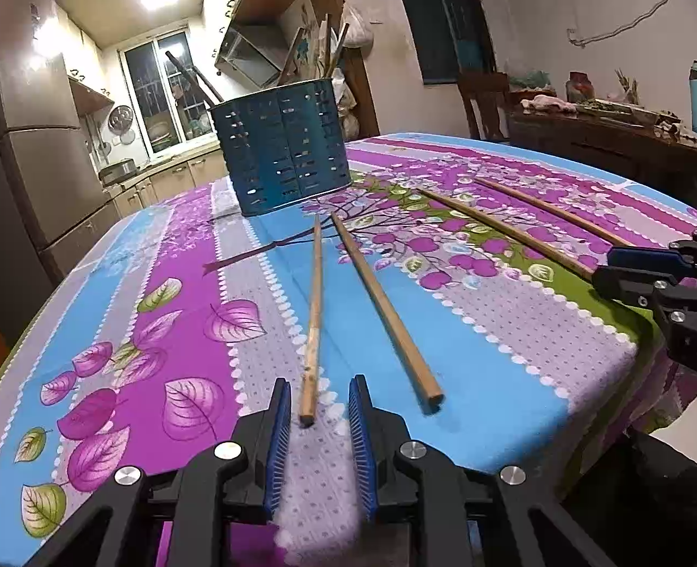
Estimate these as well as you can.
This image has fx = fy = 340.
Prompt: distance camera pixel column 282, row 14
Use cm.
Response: Close to 177.9cm.

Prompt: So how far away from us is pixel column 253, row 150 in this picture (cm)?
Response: Looks like 34.7cm.

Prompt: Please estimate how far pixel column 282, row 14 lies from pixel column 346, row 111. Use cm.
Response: Approximately 115.4cm.

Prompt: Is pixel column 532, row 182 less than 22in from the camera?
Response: Yes

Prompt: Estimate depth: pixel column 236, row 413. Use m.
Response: The camera is 0.133m from pixel column 236, row 413.

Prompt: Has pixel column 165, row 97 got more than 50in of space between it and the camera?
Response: Yes

